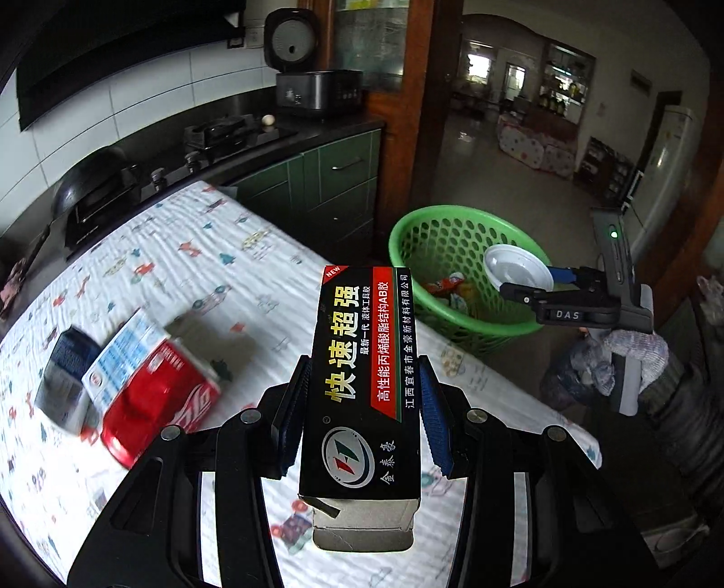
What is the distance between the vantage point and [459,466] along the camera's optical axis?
0.217 ft

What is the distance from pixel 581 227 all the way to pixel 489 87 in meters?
3.647

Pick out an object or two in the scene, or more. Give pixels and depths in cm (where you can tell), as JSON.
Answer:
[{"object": "patterned tablecloth", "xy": [190, 272], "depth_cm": 31.0}, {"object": "dark can", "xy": [68, 367]}, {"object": "basket", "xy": [435, 235], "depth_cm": 49.0}, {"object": "blue-white carton", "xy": [122, 358]}, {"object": "black glue box", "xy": [364, 376], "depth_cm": 10.6}, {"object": "lid", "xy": [516, 272], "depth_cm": 31.2}]

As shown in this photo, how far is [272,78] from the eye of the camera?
0.937 meters

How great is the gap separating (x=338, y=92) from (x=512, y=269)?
0.866m

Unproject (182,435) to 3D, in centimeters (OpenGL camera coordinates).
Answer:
(-5.6, -4.4, -6.4)

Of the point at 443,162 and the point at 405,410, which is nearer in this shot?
the point at 405,410

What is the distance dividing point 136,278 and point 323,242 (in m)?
0.791

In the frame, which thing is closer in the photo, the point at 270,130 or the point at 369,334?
the point at 369,334

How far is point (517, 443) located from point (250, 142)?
34.86 inches

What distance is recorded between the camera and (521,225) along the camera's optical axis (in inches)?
75.89

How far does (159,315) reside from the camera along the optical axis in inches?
10.29

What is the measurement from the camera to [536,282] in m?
0.300

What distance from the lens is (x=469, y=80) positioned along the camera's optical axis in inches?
155.39

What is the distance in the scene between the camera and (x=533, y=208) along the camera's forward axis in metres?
2.170

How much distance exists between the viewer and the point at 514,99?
138.19 inches

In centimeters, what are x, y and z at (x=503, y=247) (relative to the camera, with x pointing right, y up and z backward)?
(17.9, 5.8, -32.4)
